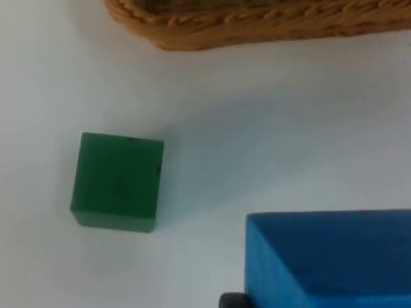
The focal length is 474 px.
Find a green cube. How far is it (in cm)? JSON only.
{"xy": [118, 182], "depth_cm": 27.8}
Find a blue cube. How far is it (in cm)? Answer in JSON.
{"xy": [334, 287], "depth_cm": 7.6}
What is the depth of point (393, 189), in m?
0.337
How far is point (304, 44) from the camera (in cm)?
36.2
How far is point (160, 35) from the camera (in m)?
0.291
